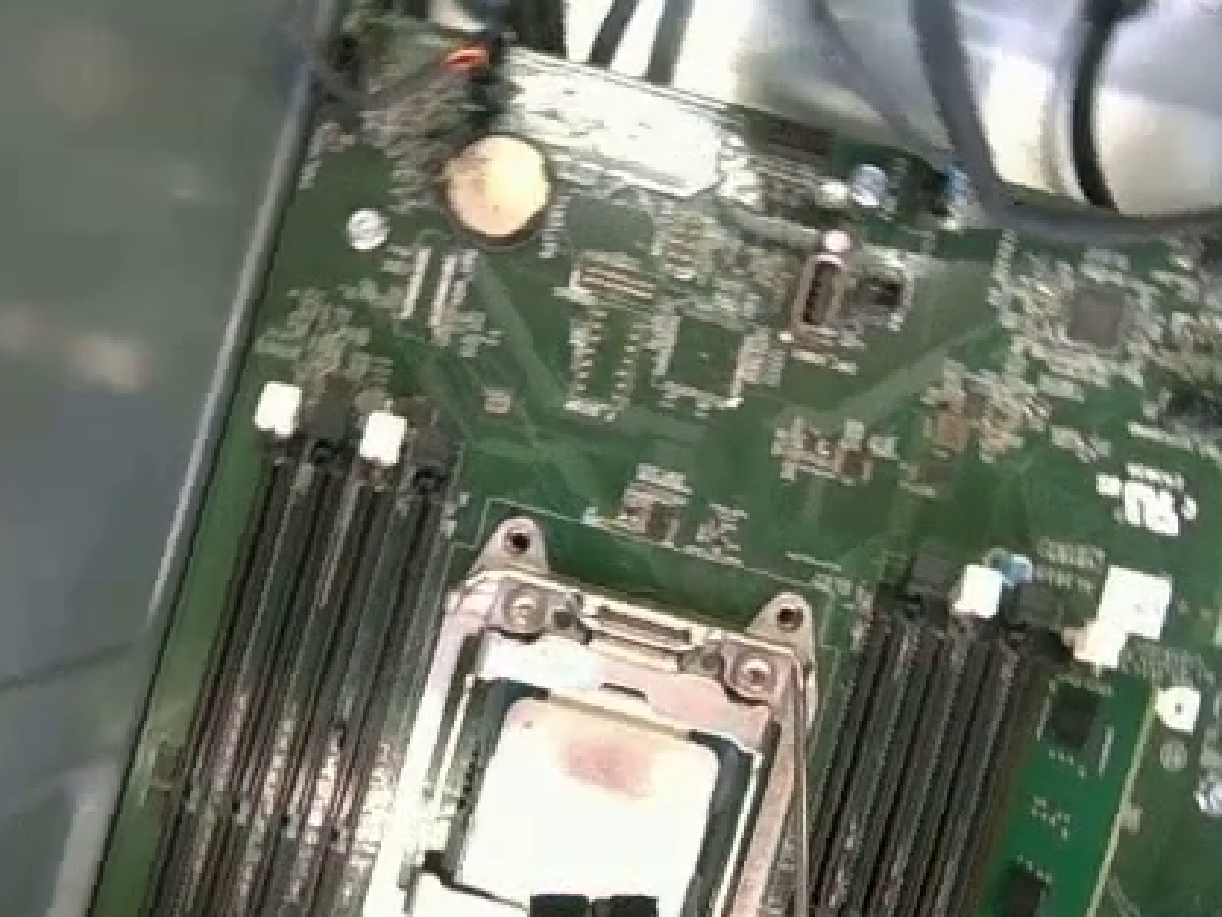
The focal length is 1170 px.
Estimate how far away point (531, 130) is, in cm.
23.3
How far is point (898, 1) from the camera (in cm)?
24.6
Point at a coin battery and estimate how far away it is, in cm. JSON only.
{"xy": [496, 183], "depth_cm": 22.7}
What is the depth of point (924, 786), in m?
0.228
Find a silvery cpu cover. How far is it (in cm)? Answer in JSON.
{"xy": [479, 666], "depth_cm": 22.5}
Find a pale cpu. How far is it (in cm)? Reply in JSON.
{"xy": [590, 795], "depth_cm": 22.3}
